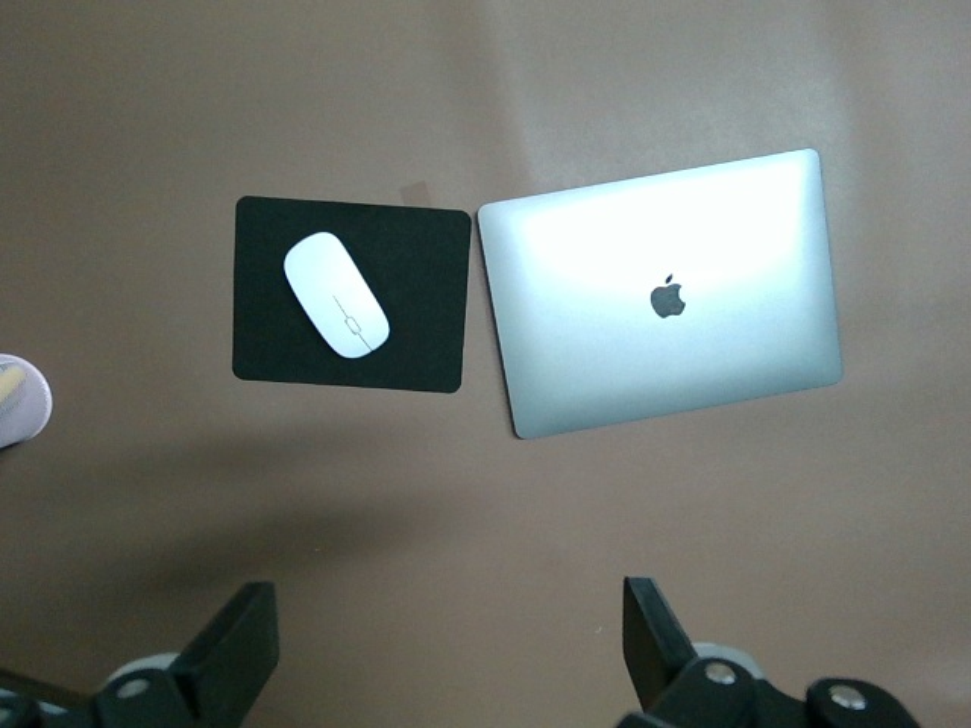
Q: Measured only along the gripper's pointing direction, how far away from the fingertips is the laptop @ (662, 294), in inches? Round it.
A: That'd be 14 inches.
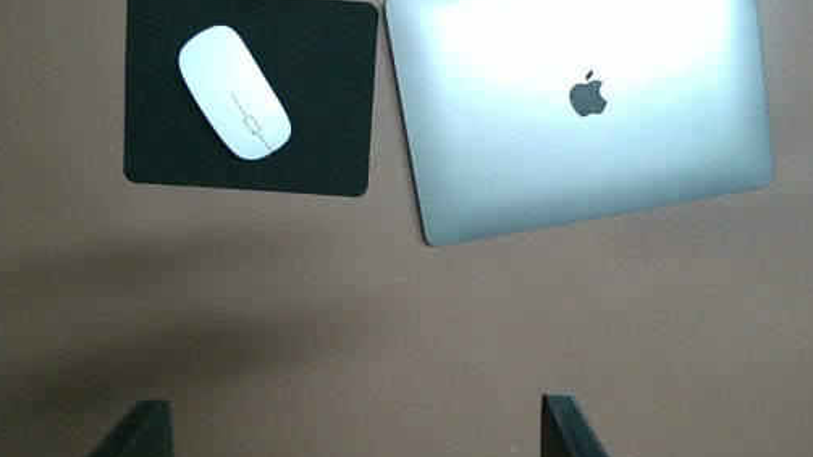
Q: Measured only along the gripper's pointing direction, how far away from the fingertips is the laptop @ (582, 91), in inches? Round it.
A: That'd be 14 inches.
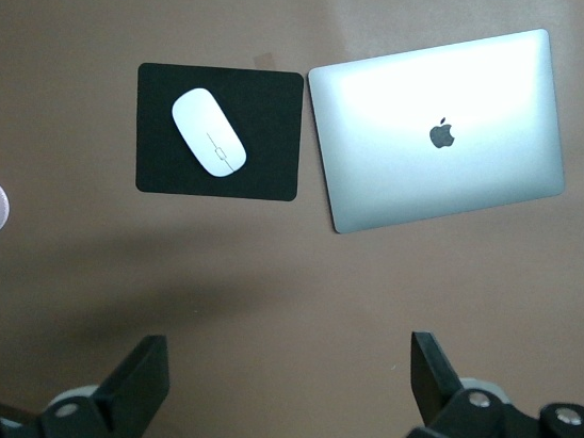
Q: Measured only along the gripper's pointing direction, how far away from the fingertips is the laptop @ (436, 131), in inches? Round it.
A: That'd be 14 inches.
